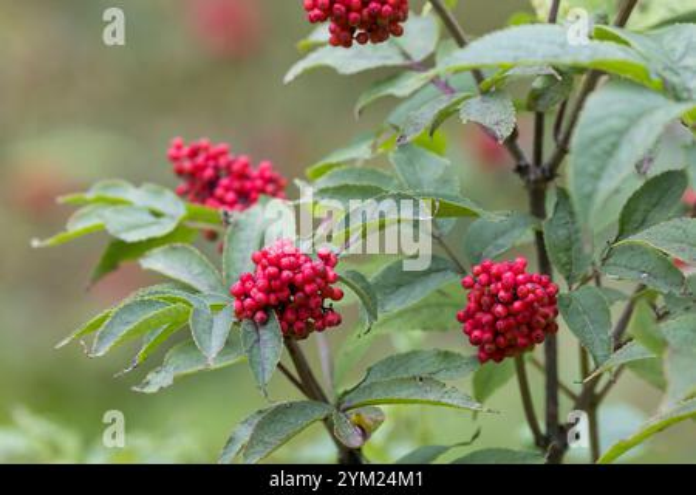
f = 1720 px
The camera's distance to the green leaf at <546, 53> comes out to 22 inches.
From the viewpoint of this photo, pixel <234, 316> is 25 inches away.
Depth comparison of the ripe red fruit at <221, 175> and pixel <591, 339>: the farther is the ripe red fruit at <221, 175>.
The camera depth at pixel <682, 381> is 23 inches.
